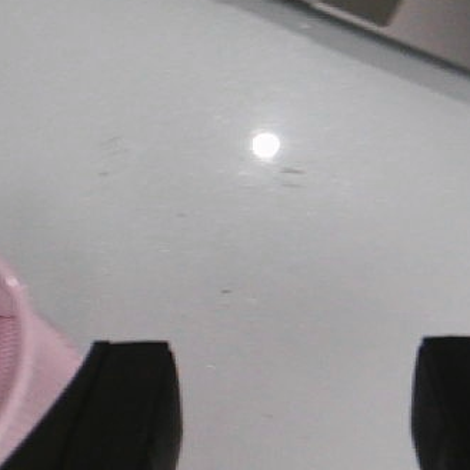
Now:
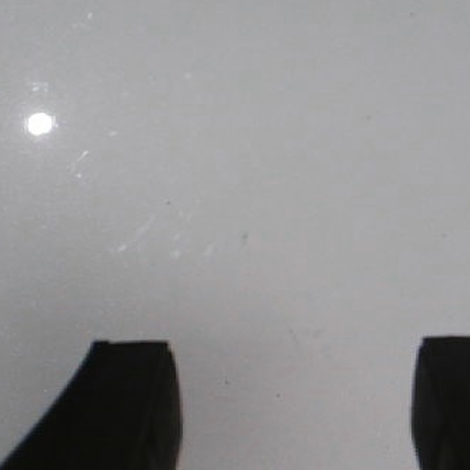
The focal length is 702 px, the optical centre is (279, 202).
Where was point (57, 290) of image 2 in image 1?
out of view
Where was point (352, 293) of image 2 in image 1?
out of view
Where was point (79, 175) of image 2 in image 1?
out of view
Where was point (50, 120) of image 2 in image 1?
out of view
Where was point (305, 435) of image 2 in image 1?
out of view
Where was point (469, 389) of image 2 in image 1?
on the gripper
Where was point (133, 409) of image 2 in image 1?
on the gripper
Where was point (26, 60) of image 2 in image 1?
out of view
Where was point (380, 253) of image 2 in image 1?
out of view
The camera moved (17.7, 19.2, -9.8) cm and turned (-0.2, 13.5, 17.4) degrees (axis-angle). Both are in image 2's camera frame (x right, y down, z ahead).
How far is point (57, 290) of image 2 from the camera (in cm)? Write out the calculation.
In image 1: out of view, so can't triangulate
Depth ~ 34.5 cm
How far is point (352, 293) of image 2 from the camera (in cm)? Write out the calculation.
In image 1: out of view, so can't triangulate
Depth ~ 36.2 cm
